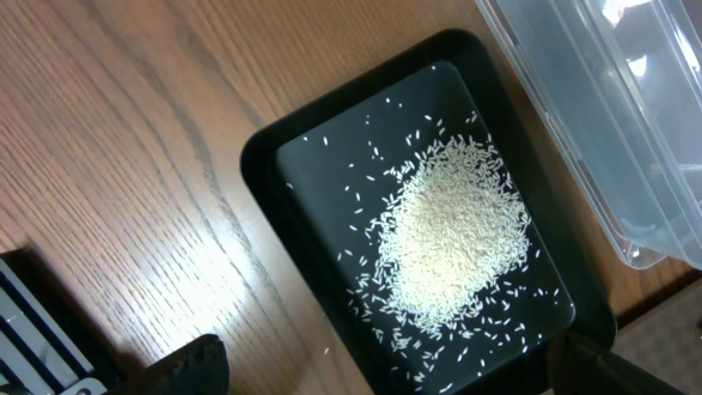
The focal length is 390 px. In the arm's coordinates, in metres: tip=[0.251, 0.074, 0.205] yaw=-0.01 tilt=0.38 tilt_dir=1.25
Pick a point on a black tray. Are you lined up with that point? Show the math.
Black tray: at (439, 79)
Going straight down, the gripper lands at: (351, 231)
Gap right in the image ≈ 0.067 m
Gap up in the image ≈ 0.118 m
Image right, in the arm's axes = (cos(yaw), sin(yaw)) = (cos(-0.01), sin(-0.01)) = (1.000, -0.010)
Image up, in the arm's axes = (-sin(yaw), cos(yaw)) = (0.010, 1.000)
Move = gap right · image right + gap up · image up = 0.067 · (1.000, -0.010) + 0.118 · (0.010, 1.000) = (0.068, 0.117) m
New position = tip + move = (0.251, 0.074) + (0.068, 0.117) = (0.319, 0.191) m
Distance to move = √(0.068² + 0.117²) = 0.135 m
Lined up (within 0.02 m)? 0.135 ≥ 0.02, so no
